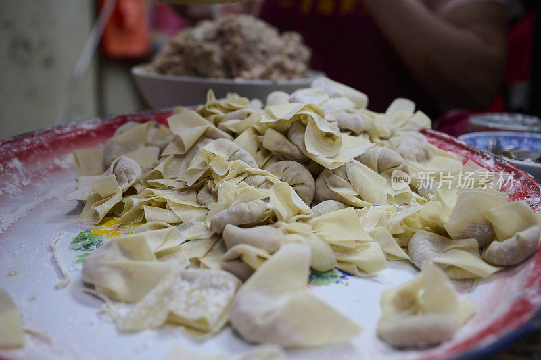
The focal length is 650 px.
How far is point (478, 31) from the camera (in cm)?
92.5
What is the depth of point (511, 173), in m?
0.579
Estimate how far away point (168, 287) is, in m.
0.444
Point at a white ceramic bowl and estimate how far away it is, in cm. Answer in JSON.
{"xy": [199, 88], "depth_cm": 75.8}
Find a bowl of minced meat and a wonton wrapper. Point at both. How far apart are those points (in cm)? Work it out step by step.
Bowl of minced meat: at (224, 63), depth ~ 80.0 cm
Wonton wrapper: at (287, 306), depth ~ 41.9 cm
Difference across the image ~ 23.5 cm
Depth difference = 80.0 - 41.9 = 38.1 cm
Straight-line distance = sqrt(difference across the image**2 + depth difference**2) = sqrt(23.5**2 + 38.1**2) = 44.8 cm
